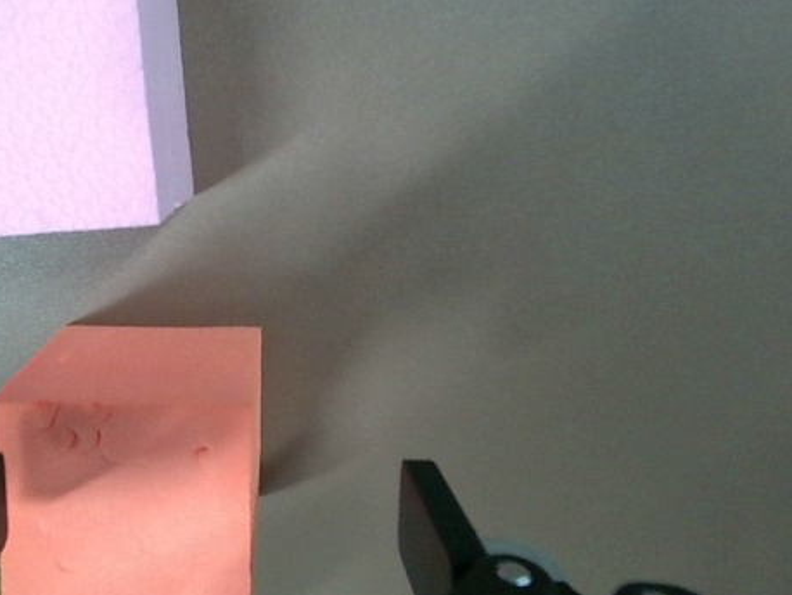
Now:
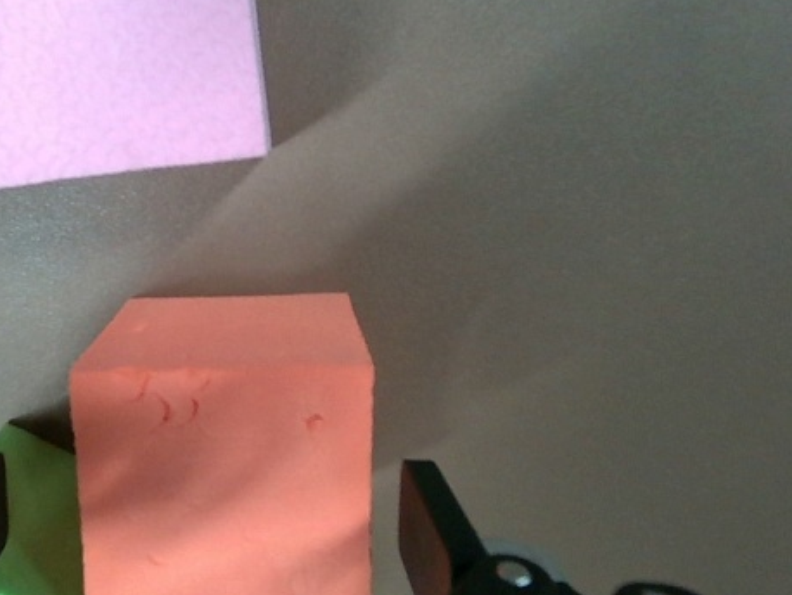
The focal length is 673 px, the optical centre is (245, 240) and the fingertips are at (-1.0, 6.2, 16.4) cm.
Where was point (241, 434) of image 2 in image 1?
[138, 461]
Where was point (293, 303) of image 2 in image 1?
[206, 337]
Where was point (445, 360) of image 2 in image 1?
[350, 389]
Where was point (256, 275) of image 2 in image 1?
[179, 308]
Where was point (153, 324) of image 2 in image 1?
[75, 355]
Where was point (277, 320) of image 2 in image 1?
[188, 354]
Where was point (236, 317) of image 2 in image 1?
[153, 349]
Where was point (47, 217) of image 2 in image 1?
out of view
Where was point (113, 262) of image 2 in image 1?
[50, 291]
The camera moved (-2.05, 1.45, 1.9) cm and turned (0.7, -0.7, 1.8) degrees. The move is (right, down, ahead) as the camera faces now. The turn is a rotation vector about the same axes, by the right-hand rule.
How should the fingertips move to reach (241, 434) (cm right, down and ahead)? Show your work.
Same point in image 1: (138, 461)
Lens distortion: small
Without the rotation = (138, 461) rotated by (-0.7, 0.7, -1.8) degrees = (153, 473)
Shift in x = 153 − 241 = -88 px
Pixels from centre = 153 − 245 = -92 px
Depth = (focal length × move right − pixels from centre × move ahead) / shift = (673 × (-2.05) − (-92) × 1.9) / (-88) = (-1379.65 − (-174.8)) / (-88) = -1204.85 / (-88) = 13.7 cm
Right of the camera = (x − centre x) × depth / focal length = (241 − 245) × 13.7 / 673 = -0.1 cm
Down from the camera = (y − centre y) × depth / focal length = (434 − 240) × 13.7 / 673 = 3.9 cm
From the fingertips = (right, down, depth) − fingertips = (-0.1, 3.9, 13.7) − (-1.0, 6.2, 16.4) = (0.9, -2.3, -2.7) cm
Between the fingers? no
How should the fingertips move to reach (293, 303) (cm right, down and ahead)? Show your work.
Same point in image 1: (206, 337)
Lens distortion: small
Without the rotation = (206, 337) rotated by (-0.7, 0.7, -1.8) degrees = (217, 346)
Shift in x = 217 − 293 = -76 px
Pixels from centre = 217 − 245 = -28 px
Depth = (focal length × move right − pixels from centre × move ahead) / shift = (673 × (-2.05) − (-28) × 1.9) / (-76) = (-1379.65 − (-53.2)) / (-76) = -1326.45 / (-76) = 17.5 cm
Right of the camera = (x − centre x) × depth / focal length = (293 − 245) × 17.5 / 673 = 1.2 cm
Down from the camera = (y − centre y) × depth / focal length = (303 − 240) × 17.5 / 673 = 1.6 cm
From the fingertips = (right, down, depth) − fingertips = (1.2, 1.6, 17.5) − (-1.0, 6.2, 16.4) = (2.2, -4.6, 1.1) cm
Between the fingers? no
